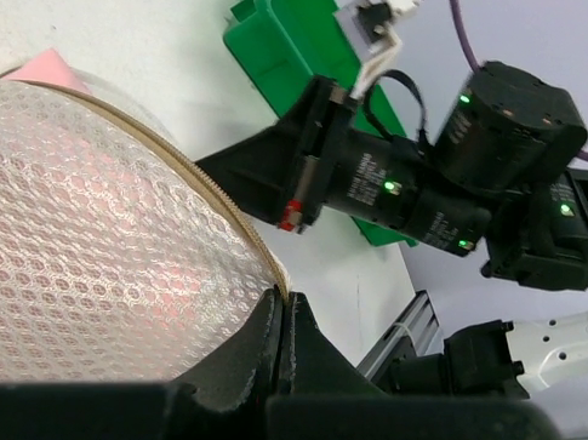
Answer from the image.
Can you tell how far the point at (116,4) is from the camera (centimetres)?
That's 35.4 centimetres.
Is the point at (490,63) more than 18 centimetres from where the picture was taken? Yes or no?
Yes.
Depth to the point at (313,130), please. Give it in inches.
Estimated at 11.7 inches.
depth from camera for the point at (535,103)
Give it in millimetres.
249 millimetres.
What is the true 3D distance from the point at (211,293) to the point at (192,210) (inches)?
~1.2 inches
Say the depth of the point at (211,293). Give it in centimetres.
16.7 centimetres from the camera.
